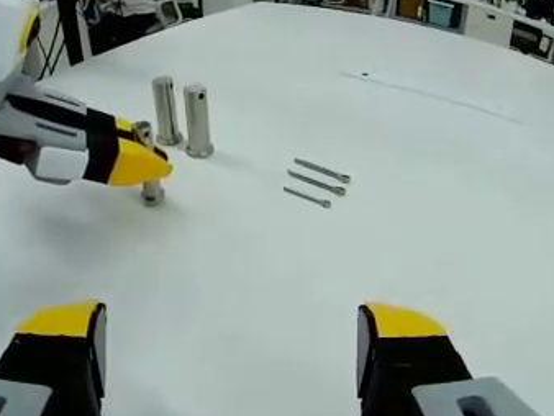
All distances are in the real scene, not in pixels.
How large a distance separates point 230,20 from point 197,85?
0.618m

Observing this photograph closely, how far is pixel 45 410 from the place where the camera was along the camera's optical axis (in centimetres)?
7.1

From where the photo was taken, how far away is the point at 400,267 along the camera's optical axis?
22.2 cm

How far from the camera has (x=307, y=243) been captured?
236mm

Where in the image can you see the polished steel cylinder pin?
(151, 187)

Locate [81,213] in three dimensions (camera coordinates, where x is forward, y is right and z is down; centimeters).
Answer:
(23.9, -15.0, 0.8)

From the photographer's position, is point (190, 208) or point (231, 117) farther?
point (231, 117)

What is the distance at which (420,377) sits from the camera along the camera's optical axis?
9.9 centimetres

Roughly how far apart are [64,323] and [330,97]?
0.389 metres

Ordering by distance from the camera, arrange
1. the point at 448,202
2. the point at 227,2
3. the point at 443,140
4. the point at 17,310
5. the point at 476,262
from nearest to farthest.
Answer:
1. the point at 17,310
2. the point at 476,262
3. the point at 448,202
4. the point at 443,140
5. the point at 227,2

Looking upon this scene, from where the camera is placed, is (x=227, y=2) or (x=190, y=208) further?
(x=227, y=2)

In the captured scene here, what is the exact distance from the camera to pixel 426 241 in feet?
0.788

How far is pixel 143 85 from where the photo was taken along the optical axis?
433 mm

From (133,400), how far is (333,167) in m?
0.238

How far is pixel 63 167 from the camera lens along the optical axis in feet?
0.548

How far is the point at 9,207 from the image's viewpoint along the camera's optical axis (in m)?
0.233

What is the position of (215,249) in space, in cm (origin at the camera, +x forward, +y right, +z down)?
(22.7, -4.0, 2.8)

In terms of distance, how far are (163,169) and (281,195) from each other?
95 mm
